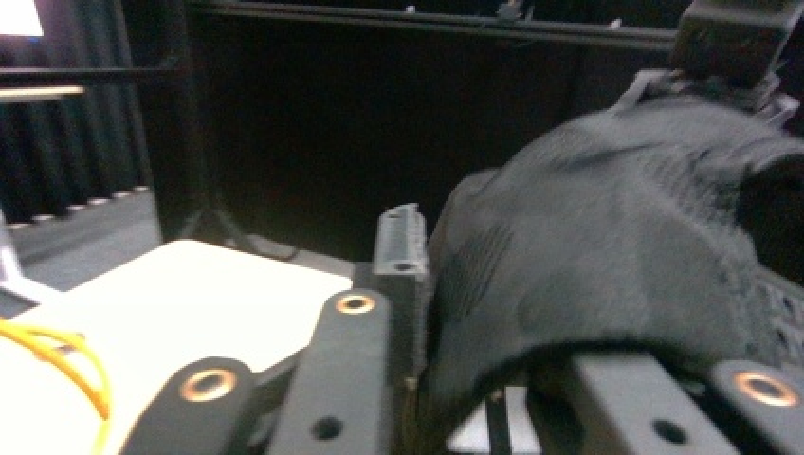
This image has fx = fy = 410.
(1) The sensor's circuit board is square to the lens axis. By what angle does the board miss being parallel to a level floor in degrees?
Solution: 65°
